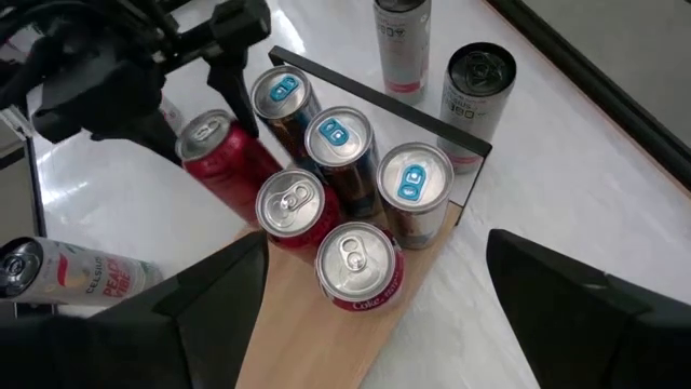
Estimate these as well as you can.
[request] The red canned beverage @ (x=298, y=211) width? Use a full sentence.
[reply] The real-world width of the red canned beverage @ (x=298, y=211) is close to 6.3 centimetres.
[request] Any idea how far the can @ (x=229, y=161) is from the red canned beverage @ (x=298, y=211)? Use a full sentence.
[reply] The red canned beverage @ (x=298, y=211) lies at a distance from the can @ (x=229, y=161) of about 6.8 centimetres.
